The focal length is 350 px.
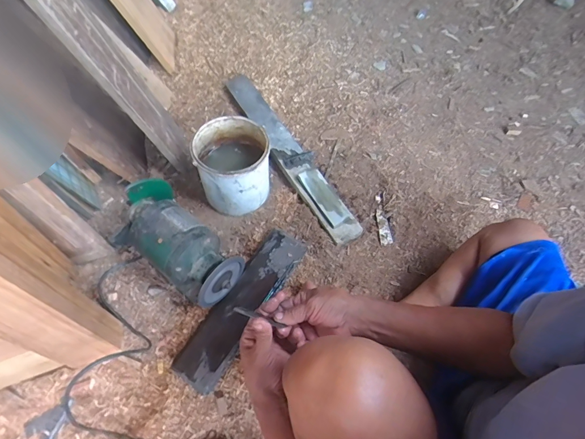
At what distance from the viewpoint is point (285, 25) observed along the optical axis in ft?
4.346

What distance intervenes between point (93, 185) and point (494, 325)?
1.003m

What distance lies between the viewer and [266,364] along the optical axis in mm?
491

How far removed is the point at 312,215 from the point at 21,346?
63.9 centimetres

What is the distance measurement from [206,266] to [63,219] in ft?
1.127

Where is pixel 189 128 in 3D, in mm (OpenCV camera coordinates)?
(-317, -281, 1087)

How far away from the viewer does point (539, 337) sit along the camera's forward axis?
37.4 centimetres

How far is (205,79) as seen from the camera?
3.831 ft

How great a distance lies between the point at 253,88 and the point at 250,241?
50.2cm

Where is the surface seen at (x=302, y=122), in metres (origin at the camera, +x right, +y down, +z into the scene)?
(0.032, -0.297, 1.084)

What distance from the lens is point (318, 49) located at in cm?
126.1

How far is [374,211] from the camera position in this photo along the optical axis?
3.009 ft

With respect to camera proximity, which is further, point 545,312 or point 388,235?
point 388,235

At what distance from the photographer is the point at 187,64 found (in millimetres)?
1179

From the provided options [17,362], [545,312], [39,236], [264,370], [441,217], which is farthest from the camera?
[441,217]

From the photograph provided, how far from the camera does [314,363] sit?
0.337 m

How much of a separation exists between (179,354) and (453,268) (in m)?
0.587

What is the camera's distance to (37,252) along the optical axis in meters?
0.723

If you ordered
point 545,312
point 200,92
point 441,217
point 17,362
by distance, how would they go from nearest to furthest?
point 545,312, point 17,362, point 441,217, point 200,92

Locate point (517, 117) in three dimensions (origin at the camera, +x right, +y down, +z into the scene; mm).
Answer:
(662, -300, 1039)

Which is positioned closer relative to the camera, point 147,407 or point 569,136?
point 147,407

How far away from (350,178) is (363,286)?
0.311 meters

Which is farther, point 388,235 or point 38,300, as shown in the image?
point 388,235
